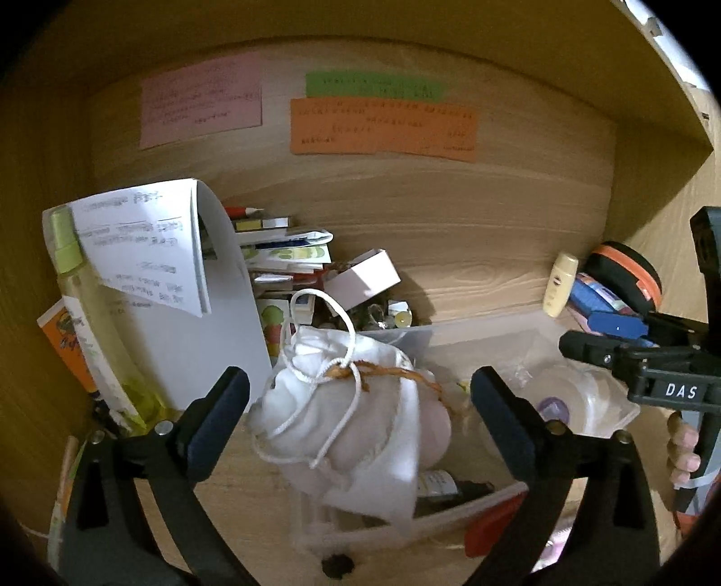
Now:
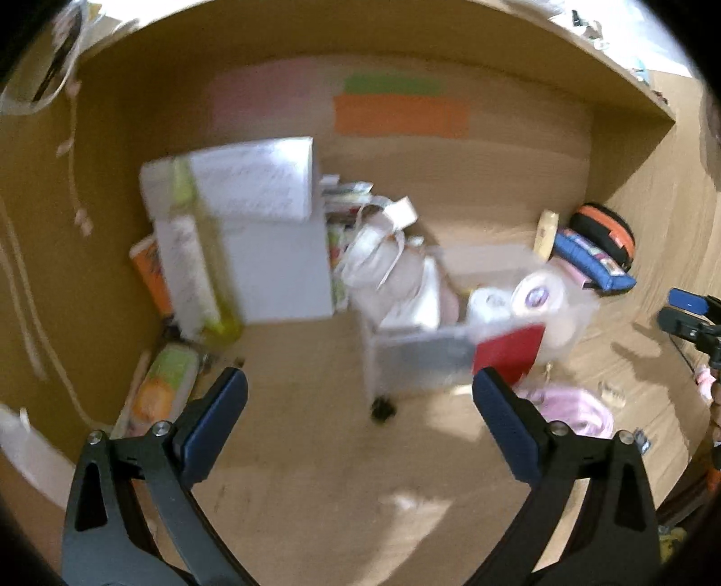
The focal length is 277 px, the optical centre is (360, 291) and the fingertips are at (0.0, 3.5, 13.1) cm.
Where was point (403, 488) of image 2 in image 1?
out of view
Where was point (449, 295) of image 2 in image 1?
[438, 409]
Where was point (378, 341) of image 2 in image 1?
[312, 542]
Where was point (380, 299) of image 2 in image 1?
[317, 475]
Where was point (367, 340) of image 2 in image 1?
[297, 538]
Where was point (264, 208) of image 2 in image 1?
[152, 288]
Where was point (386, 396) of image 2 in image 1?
[340, 553]
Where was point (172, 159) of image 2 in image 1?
[55, 208]
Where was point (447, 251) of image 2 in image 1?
[437, 330]
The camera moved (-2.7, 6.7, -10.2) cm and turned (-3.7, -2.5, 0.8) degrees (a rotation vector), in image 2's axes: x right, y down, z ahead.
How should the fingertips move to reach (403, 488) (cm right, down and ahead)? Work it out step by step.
Match in image 1: out of view, so can't triangulate
Depth by eye ≈ 16.6 cm
Right of the camera ≈ 3.2 cm
Down from the camera ≈ 14.6 cm
Offset = (right, down, depth) - fingertips = (3.2, 14.6, 16.6) - (0.0, 3.5, 13.1) = (3.2, 11.1, 3.5) cm
Between the fingers? no
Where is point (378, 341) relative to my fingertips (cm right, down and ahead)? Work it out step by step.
Match in image 1: (312, 542)
Lens distortion: too large to triangulate
Depth by eye ≈ 18.8 cm
Right of the camera = (x - centre x) × depth / focal length = (378 - 360) × 18.8 / 277 = 1.2 cm
Down from the camera = (y - centre y) × depth / focal length = (341 - 291) × 18.8 / 277 = 3.4 cm
Offset = (right, down, depth) - fingertips = (1.2, 3.4, 18.8) - (0.0, 3.5, 13.1) = (1.2, -0.1, 5.7) cm
Between the fingers? no
